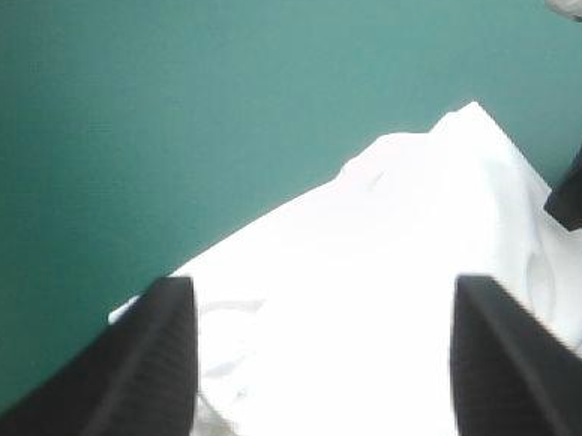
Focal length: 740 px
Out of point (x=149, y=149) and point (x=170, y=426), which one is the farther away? point (x=149, y=149)
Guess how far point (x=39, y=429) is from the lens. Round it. 8 centimeters
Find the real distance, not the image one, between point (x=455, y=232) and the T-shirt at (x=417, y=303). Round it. 5 centimeters
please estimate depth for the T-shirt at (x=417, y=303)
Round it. 45 centimeters
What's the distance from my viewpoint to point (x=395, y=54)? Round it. 51 centimeters
